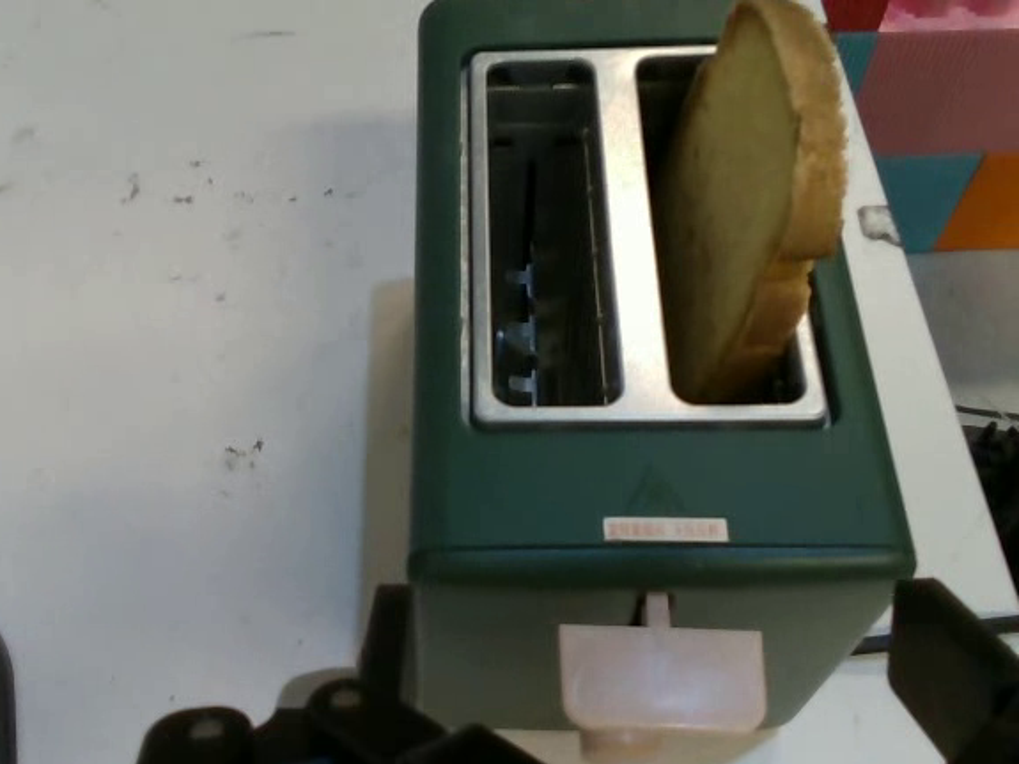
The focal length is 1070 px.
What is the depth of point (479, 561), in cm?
26.6
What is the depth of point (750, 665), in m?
0.27
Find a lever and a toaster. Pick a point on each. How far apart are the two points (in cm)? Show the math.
Lever: pixel (663, 678), depth ≈ 26.7 cm
Toaster: pixel (647, 498), depth ≈ 27.1 cm
Offset in the image plane ≈ 4.4 cm
Depth offset = 27.1 − 26.7 = 0.4 cm
Distance = √(offset in the image plane² + depth offset²) = √(4.4² + 0.4²) = 4.4 cm
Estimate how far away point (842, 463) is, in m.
0.28
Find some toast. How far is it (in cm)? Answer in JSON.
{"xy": [745, 197], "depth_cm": 30.0}
